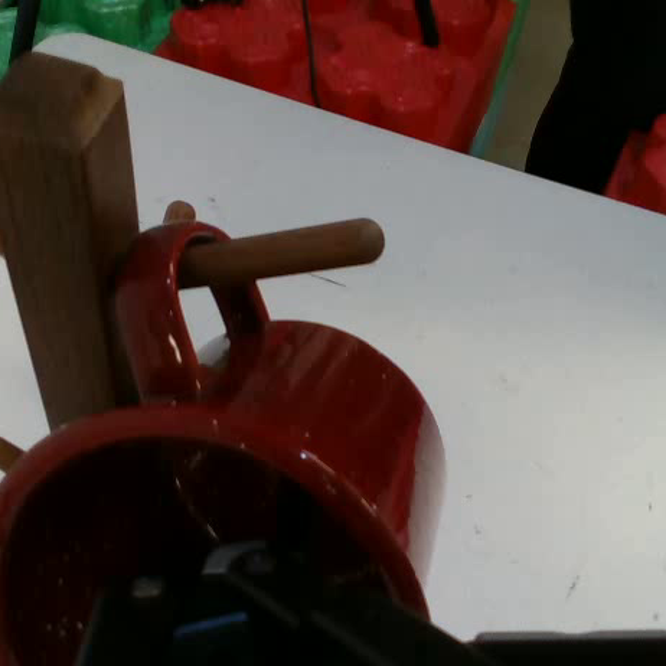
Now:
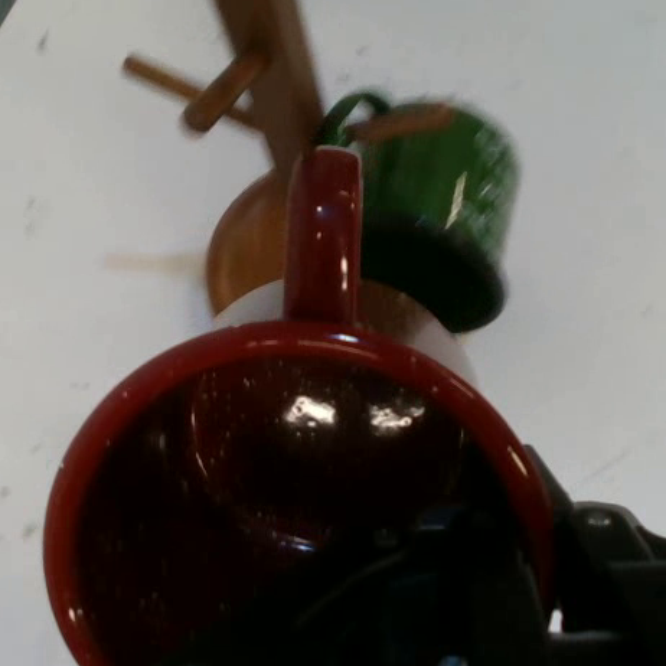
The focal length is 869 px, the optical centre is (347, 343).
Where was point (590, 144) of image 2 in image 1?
[442, 513]
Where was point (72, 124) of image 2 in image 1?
out of view
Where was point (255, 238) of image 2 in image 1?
hidden
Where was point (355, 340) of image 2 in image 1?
moved
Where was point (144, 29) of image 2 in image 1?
out of view
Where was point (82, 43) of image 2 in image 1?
out of view
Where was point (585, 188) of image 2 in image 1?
[435, 564]
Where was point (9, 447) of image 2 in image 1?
out of view
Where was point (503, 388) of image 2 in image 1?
out of view
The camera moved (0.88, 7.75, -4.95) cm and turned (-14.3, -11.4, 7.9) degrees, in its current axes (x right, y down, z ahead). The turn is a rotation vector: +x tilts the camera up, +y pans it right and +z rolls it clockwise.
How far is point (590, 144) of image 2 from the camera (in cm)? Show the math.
In image 1: (442, 513)
Lens distortion: small
Without the rotation = (442, 513) rotated by (14.3, 11.4, -7.9) degrees = (629, 269)
Disparity in y = 269 - 144 = 125 px
Pixels from centre = 269 - 343 = -74 px
Depth = (focal length * move down - pixels from centre * move ahead) / disparity = (869 * 7.75 - (-74) * (-4.95)) / 125 = (6734.75 - 366.3) / 125 = 6368.45 / 125 = 50.9 cm
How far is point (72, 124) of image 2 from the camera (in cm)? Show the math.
In image 1: out of view, so can't triangulate
Estimated depth ~ 57.5 cm
